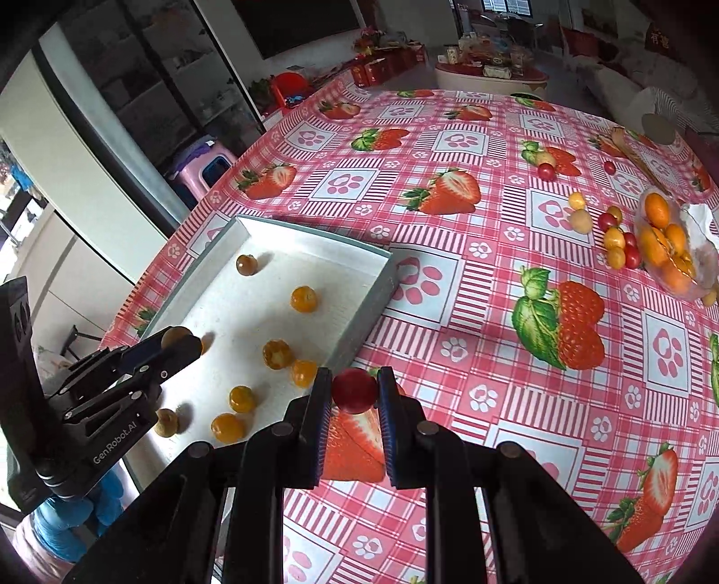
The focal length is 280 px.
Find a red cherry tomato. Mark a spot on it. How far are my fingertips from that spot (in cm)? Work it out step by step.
Where the fingertips would meet: pixel (354, 383), depth ≈ 12.9 cm
Red cherry tomato: pixel (355, 390), depth ≈ 11.0 cm
Forward = object depth − fingertip depth = 11.0 − 12.9 = -1.9 cm
Right of the fingertips ≈ 0.0 cm
Down from the fingertips ≈ -0.2 cm
Total distance = √(forward² + right² + down²) = √((-1.9)² + 0.0² + (-0.2)²) = 1.9 cm
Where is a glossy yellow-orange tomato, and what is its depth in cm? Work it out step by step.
Position in the image: (303, 298)
Edge pixels: (290, 299), (318, 299)
Size in pixels = 318 − 290 = 28 px
Real size ≈ 2.3 cm
Distance = focal length × real size / size in pixels = 280 × 2.3 / 28 = 23.0 cm
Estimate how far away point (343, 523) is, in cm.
14.2
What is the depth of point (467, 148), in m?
0.296
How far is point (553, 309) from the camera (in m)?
0.172
